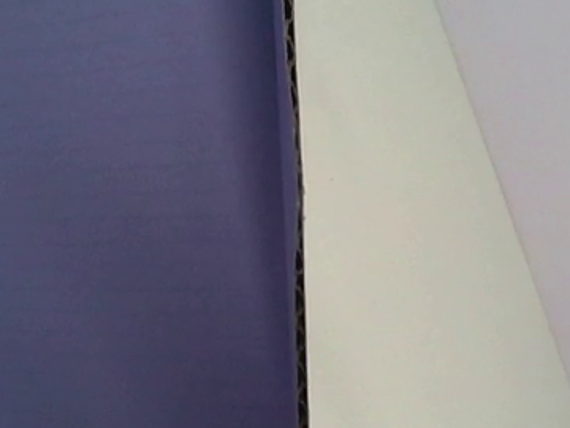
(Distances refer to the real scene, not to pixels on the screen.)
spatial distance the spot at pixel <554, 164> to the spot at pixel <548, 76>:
6.9 centimetres
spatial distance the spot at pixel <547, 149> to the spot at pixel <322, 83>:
24.0 centimetres
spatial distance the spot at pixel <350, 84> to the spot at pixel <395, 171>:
6.2 centimetres
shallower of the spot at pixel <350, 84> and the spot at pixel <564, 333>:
The spot at pixel <350, 84>
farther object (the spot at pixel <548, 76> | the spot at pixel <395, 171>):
The spot at pixel <548, 76>
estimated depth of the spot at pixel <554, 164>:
50.3 centimetres
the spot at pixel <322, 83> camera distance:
36.0 centimetres
